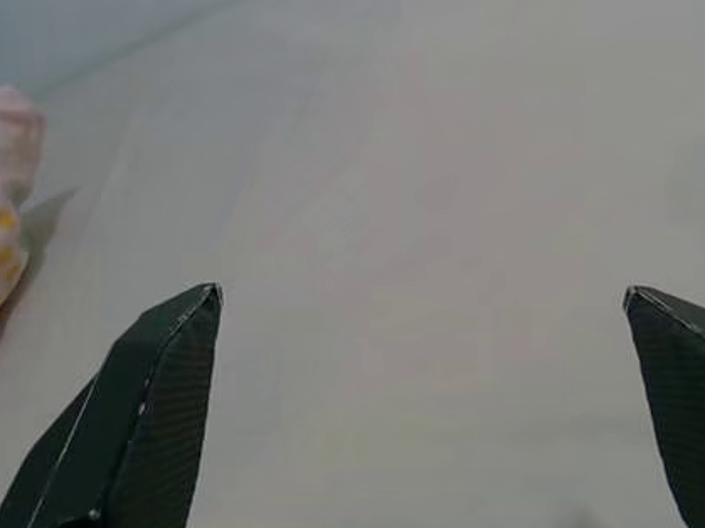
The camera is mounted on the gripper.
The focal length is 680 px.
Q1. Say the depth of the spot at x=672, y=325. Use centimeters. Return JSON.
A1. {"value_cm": 9.7}

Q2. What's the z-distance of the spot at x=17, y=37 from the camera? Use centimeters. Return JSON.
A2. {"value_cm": 86.9}

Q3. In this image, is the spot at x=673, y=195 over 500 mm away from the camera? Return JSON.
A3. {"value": false}

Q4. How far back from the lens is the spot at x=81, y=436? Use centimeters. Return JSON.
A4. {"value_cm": 7.6}

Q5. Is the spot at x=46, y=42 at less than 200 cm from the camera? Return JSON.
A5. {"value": true}

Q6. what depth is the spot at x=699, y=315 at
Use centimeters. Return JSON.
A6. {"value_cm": 9.5}

